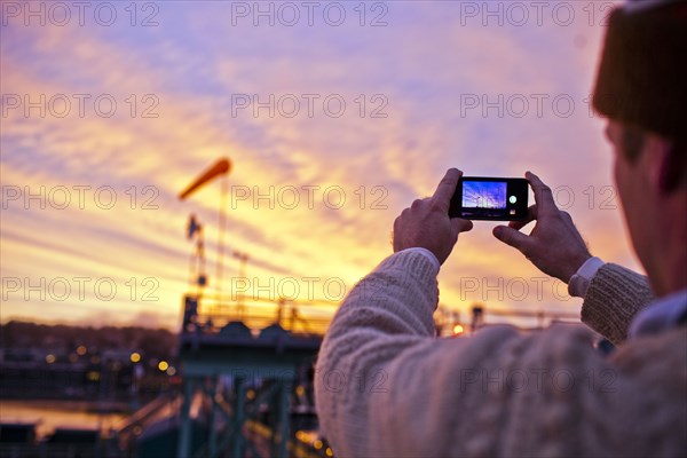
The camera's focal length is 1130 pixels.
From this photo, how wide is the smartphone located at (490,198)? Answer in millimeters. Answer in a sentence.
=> The width of the smartphone located at (490,198) is 66 mm.
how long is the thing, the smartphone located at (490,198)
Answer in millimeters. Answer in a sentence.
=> At its longest, the smartphone located at (490,198) measures roughly 118 mm.
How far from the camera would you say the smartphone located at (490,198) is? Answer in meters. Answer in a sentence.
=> The depth of the smartphone located at (490,198) is 1.754 m.
